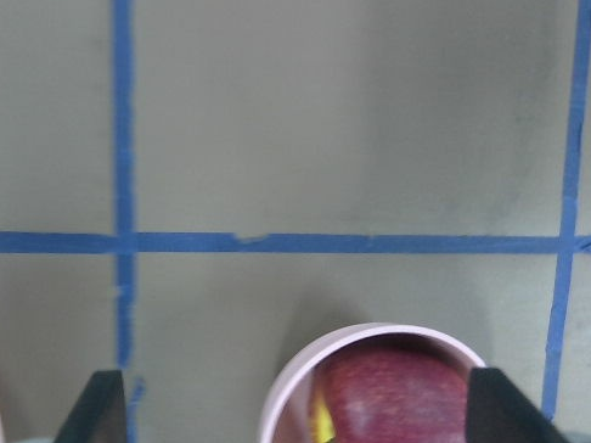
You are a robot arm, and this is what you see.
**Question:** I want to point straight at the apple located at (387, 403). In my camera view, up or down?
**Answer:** down

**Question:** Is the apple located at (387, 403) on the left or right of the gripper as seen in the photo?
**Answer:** right

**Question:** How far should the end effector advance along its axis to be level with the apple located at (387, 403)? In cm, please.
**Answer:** around 7 centimeters

